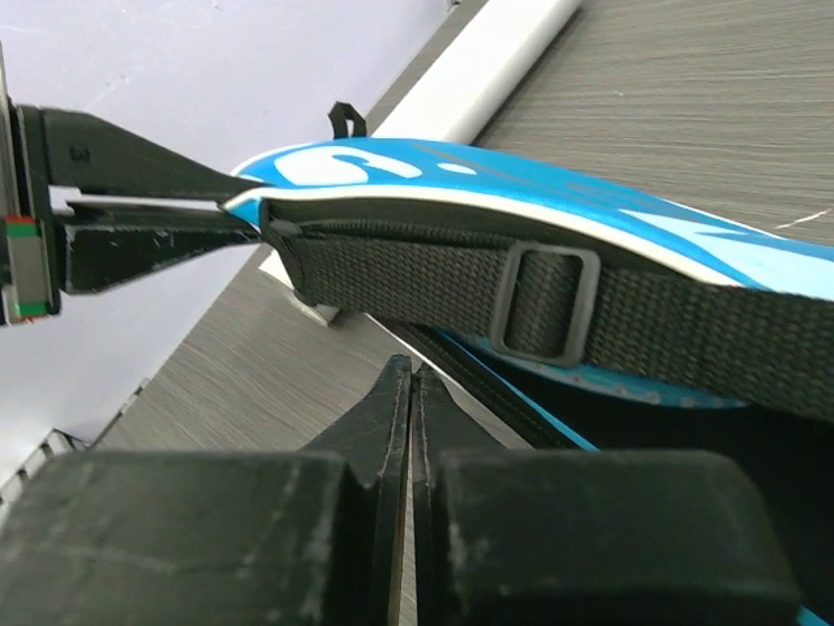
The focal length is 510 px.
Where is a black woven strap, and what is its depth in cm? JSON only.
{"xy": [757, 346], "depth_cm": 9.0}
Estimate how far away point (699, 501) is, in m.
0.032
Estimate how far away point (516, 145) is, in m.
0.411
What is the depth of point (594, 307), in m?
0.102
